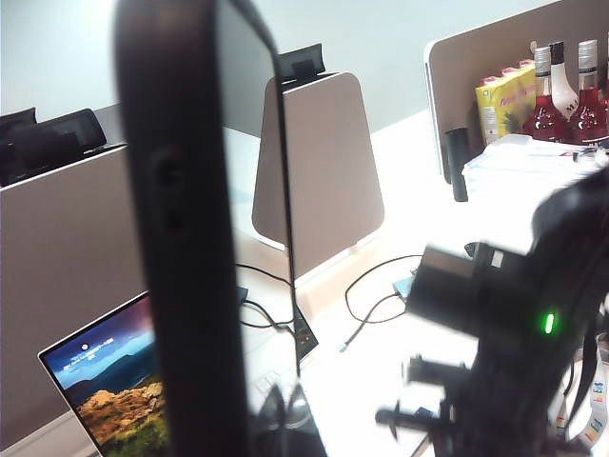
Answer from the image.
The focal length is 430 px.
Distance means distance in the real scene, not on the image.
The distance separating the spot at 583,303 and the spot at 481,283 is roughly 5.3 centimetres.
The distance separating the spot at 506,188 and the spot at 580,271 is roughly 62.1 centimetres.
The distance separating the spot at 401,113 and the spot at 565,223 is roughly 289.7 centimetres.
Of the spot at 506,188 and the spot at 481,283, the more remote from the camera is the spot at 506,188.
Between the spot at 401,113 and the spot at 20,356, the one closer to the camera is the spot at 20,356.
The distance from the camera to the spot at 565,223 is 23.9 centimetres.
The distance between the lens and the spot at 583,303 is 24.0 centimetres.
